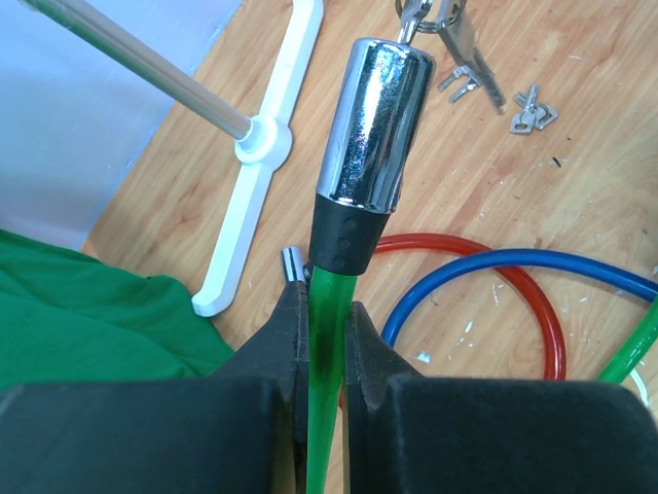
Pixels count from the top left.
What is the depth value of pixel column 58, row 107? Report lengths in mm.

Approximately 520mm.

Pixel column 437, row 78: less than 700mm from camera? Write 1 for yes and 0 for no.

1

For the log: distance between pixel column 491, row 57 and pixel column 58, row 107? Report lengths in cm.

About 47.8cm, straight-line.

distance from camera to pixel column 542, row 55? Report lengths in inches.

Its depth is about 14.1in.

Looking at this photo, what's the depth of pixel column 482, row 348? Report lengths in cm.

Roughly 31.8cm from the viewpoint.

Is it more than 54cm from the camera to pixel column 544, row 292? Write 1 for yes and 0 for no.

0

